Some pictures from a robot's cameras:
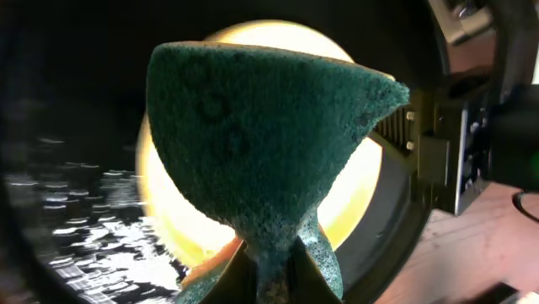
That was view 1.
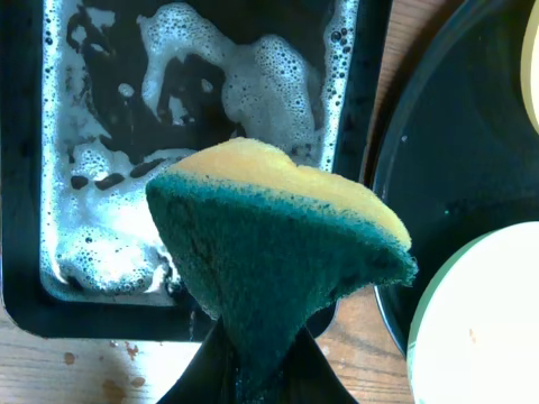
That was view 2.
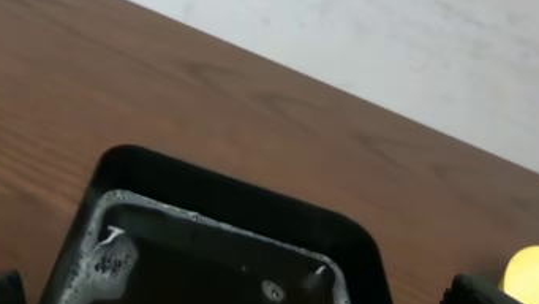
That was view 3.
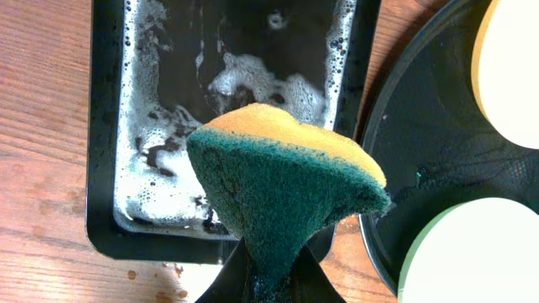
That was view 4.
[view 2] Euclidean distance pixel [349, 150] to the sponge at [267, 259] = 17.9 cm.
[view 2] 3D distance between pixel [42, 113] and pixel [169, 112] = 6.9 cm.
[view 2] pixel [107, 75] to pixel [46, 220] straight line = 9.3 cm.
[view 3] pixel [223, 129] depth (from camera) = 45.5 cm.
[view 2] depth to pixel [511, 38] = 24.0 cm.
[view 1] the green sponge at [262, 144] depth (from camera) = 7.0 cm.
